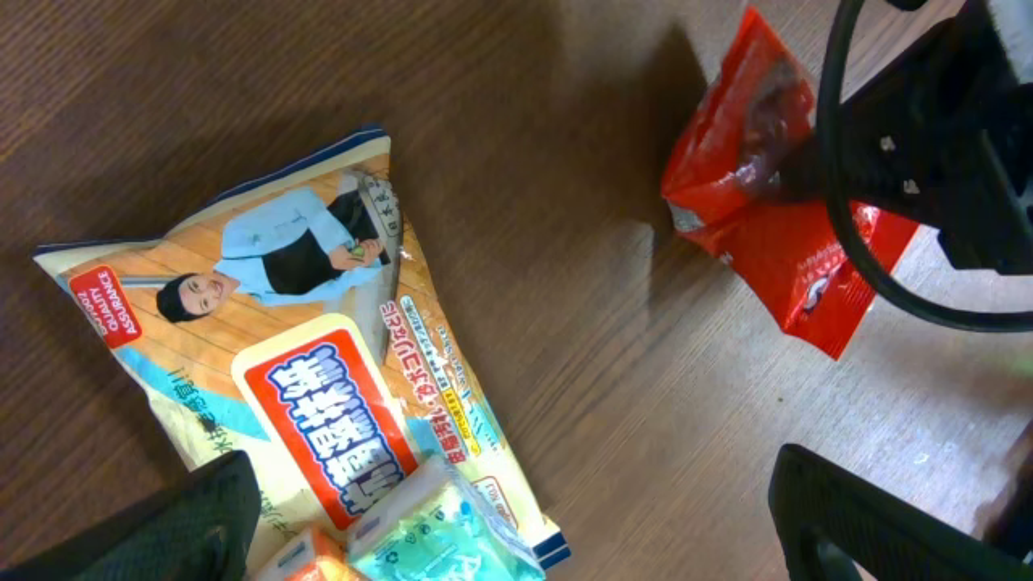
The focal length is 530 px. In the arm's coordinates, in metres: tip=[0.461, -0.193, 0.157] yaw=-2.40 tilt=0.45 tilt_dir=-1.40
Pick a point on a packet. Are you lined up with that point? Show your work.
Packet: pixel (267, 317)
Where the gripper would land: (438, 346)
Offset right in the picture ≈ -0.065 m
Offset up in the picture ≈ 0.015 m
Picture right, in the arm's axes = (cos(yaw), sin(yaw)) = (cos(-2.40), sin(-2.40)) = (-0.737, -0.675)
Picture up, in the arm's axes = (-sin(yaw), cos(yaw)) = (0.675, -0.737)
Move = offset right * picture right + offset up * picture up = -0.065 * (-0.737, -0.675) + 0.015 * (0.675, -0.737) = (0.058, 0.033) m
New position = tip + move = (0.461, -0.193) + (0.058, 0.033) = (0.519, -0.160) m
Length of the move = sqrt(0.058^2 + 0.033^2) = 0.067 m
Lined up (within 0.02 m)? 0.067 >= 0.02, so no
